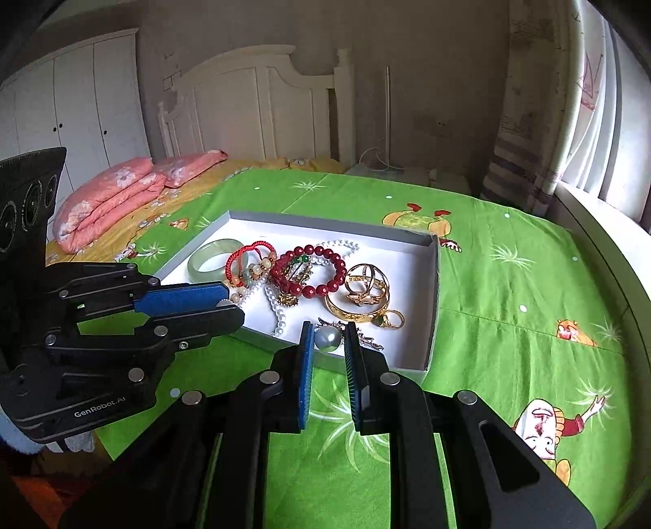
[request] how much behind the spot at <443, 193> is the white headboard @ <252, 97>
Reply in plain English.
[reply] 65.2 cm more distance.
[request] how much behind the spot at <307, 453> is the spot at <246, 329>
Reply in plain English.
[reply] 4.9 cm more distance.
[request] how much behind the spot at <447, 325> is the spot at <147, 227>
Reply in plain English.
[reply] 57.5 cm more distance.
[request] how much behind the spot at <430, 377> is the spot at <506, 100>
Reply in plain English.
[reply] 34.6 cm more distance.
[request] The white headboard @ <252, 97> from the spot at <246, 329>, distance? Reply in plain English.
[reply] 135.9 cm or so.
